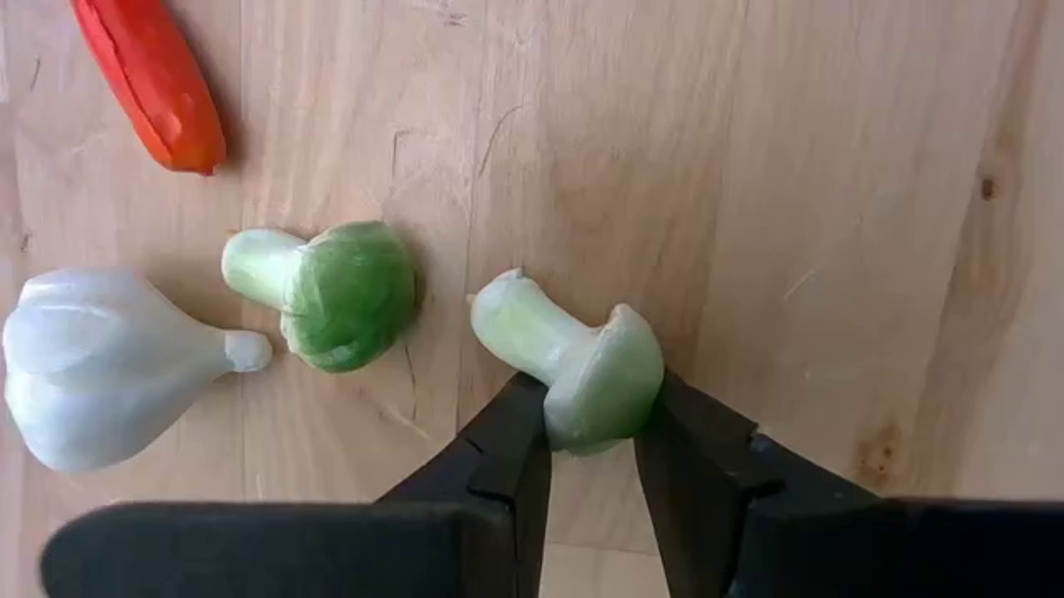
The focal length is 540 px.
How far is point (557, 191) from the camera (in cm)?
10.4
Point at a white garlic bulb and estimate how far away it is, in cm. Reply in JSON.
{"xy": [102, 361], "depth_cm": 8.6}
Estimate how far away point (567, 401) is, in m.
0.084
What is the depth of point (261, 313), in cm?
11.1
